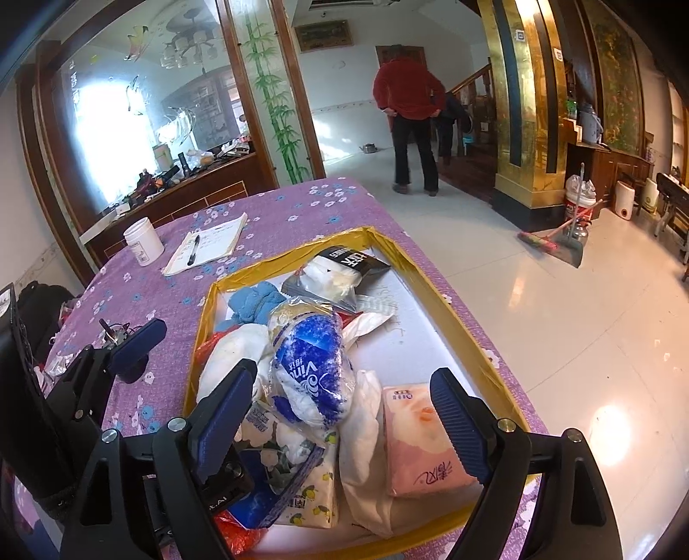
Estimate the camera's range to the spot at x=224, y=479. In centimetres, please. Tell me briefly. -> The camera is 8 cm from the spot at x=224, y=479.
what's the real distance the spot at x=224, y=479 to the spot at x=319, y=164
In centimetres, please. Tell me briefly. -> roughly 141 cm
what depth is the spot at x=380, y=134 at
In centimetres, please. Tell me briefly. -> About 407 cm.
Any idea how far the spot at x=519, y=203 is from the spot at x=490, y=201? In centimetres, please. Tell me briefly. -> Best guess: 43 cm.
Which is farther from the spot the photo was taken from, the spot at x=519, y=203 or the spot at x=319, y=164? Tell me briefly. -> The more distant is the spot at x=519, y=203.
